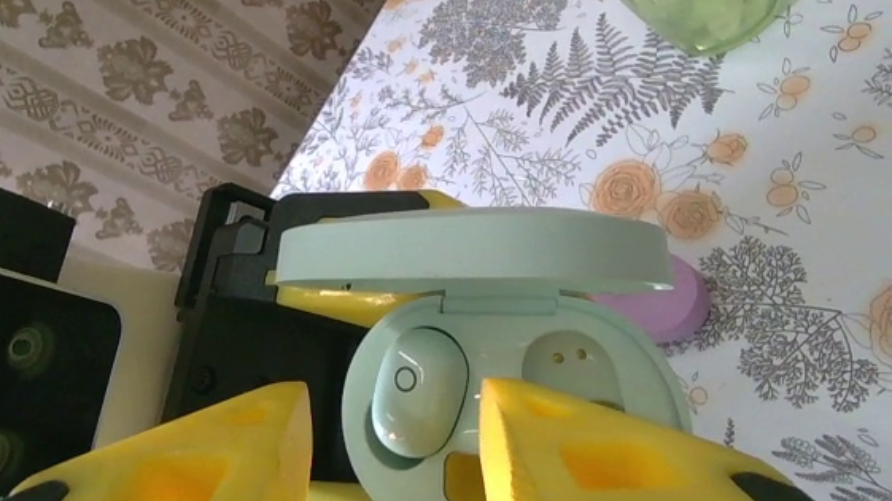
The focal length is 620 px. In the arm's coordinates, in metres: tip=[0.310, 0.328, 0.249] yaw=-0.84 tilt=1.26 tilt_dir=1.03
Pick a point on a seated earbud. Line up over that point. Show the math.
Seated earbud: at (414, 385)
Spot straight below the gripper: (452, 432)
Error right in the picture: about -0.004 m
Error up in the picture: about 0.008 m
Picture right, in the arm's axes = (cos(yaw), sin(yaw)) = (cos(-0.84), sin(-0.84)) = (0.667, -0.745)
Picture up, in the arm's axes = (-sin(yaw), cos(yaw)) = (0.745, 0.667)
Move = error right * picture right + error up * picture up = -0.004 * (0.667, -0.745) + 0.008 * (0.745, 0.667) = (0.003, 0.008) m
Target = tip + move = (0.310, 0.328) + (0.003, 0.008) = (0.313, 0.336) m
Distance to move = sqrt(0.003^2 + 0.008^2) = 0.009 m
Already lined up (within 0.02 m)? 0.009 < 0.02, so yes
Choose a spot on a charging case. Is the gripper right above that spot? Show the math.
Charging case: at (501, 342)
Spot straight below the gripper: (452, 432)
Error right in the picture: about 0.011 m
Error up in the picture: about 0.013 m
Picture right, in the arm's axes = (cos(yaw), sin(yaw)) = (cos(-0.84), sin(-0.84)) = (0.667, -0.745)
Picture up, in the arm's axes = (-sin(yaw), cos(yaw)) = (0.745, 0.667)
Move = error right * picture right + error up * picture up = 0.011 * (0.667, -0.745) + 0.013 * (0.745, 0.667) = (0.017, 0.000) m
Target = tip + move = (0.310, 0.328) + (0.017, 0.000) = (0.327, 0.328) m
Distance to move = sqrt(0.017^2 + 0.000^2) = 0.017 m
Lined up (within 0.02 m)? 0.017 < 0.02, so yes
